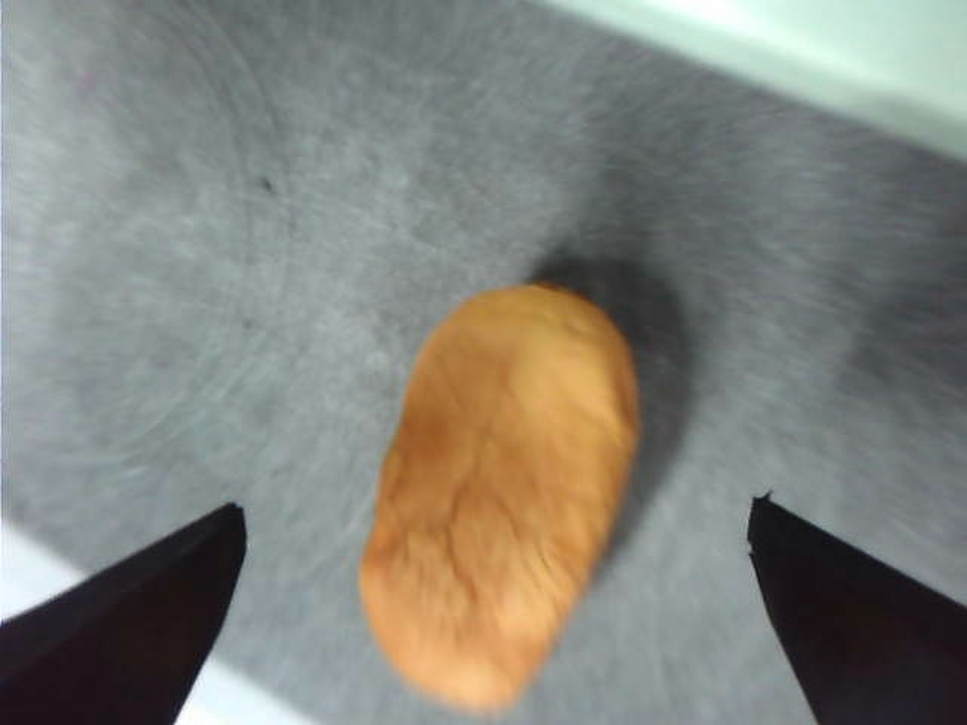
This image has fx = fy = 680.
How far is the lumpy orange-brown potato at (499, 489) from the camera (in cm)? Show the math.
Actual size ≈ 8.6 cm
Opposite edges: (434, 697), (563, 291)
Apparent size = √((563 - 434)² + (697 - 291)²) = 426 px
Depth = focal length × actual size / apparent size = 680 × 8.6 / 426 = 13.7 cm
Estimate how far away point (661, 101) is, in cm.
15.8
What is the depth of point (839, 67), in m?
0.147
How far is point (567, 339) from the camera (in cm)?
13.4
